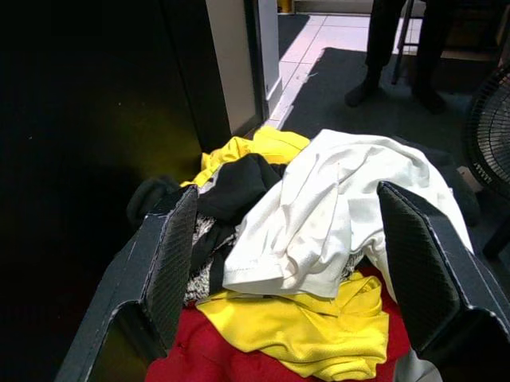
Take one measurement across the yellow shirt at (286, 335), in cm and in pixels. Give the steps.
Real size ≈ 14.7 cm
Endpoints: (231, 344), (388, 321)
Size in pixels = √((388 - 231)² + (344 - 321)²) = 159 px
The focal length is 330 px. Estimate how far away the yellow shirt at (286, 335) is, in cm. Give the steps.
Depth = focal length × real size / size in pixels = 330 × 14.7 / 159 = 30.5 cm
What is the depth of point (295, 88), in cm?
151.0
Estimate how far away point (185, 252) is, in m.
0.10
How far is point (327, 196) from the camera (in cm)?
27.8
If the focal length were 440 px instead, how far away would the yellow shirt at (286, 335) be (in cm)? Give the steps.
Depth = focal length × real size / size in pixels = 440 × 14.7 / 159 = 40.7 cm
